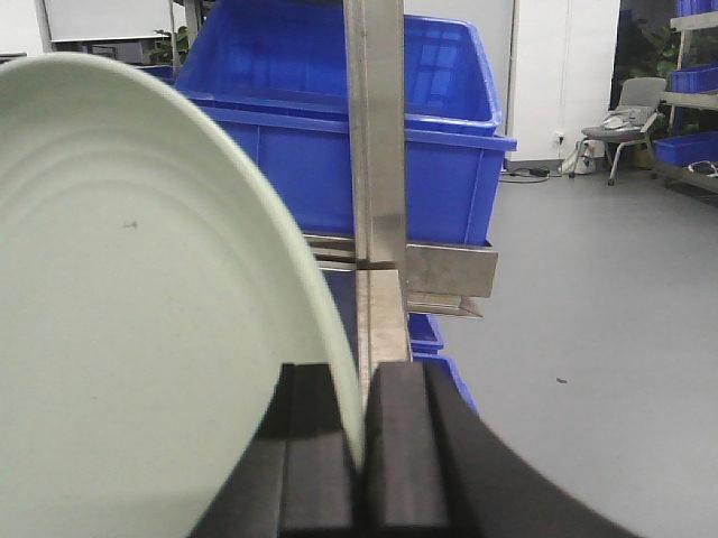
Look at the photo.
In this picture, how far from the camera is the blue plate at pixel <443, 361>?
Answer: Not found
Tell me: the spot at pixel <561, 309> or the spot at pixel <588, 427>, which is nearer the camera?
Answer: The spot at pixel <588, 427>
